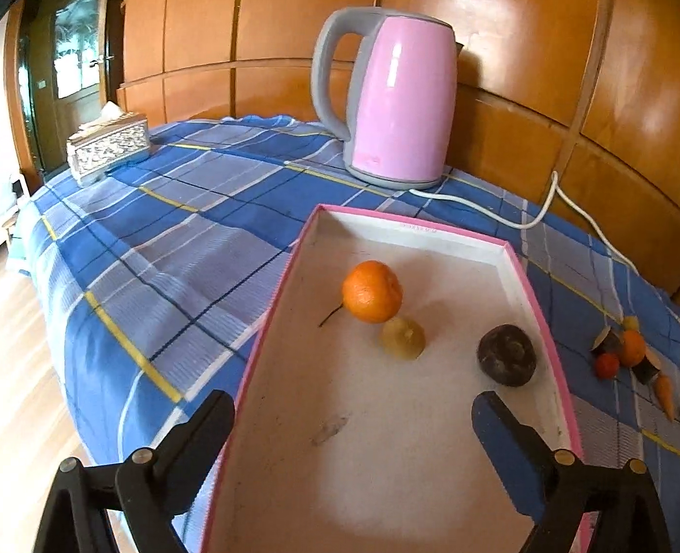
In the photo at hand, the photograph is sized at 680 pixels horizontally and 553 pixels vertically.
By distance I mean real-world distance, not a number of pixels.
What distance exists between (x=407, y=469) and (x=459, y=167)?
0.512m

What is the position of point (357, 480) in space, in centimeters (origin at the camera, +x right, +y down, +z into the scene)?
(0.8, 10.2, 12.5)

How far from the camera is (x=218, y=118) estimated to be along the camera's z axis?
0.724m

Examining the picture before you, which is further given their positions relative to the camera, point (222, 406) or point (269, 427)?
point (269, 427)

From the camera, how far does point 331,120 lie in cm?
35.0

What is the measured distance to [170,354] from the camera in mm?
171

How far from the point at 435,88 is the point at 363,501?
401mm

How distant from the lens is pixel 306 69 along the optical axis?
0.542m

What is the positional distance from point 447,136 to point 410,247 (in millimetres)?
202

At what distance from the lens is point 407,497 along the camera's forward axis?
119 mm

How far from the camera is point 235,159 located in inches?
17.42

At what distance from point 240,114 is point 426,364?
77.8 cm

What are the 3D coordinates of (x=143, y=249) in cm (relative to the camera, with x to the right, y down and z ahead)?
(-19.7, -3.2, 25.6)

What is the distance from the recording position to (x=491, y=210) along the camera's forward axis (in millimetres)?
379

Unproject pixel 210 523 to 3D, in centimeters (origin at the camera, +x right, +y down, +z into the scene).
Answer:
(-5.5, 9.8, 8.3)

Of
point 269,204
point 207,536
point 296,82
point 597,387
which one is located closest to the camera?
point 207,536

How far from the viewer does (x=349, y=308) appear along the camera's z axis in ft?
0.630

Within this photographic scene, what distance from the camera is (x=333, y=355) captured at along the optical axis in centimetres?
18.3

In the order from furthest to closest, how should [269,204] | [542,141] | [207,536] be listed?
1. [542,141]
2. [269,204]
3. [207,536]

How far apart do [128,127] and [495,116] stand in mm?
658

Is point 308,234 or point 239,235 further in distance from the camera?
point 239,235

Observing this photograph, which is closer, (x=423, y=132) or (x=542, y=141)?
(x=423, y=132)

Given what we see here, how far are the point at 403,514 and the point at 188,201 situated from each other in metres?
0.383
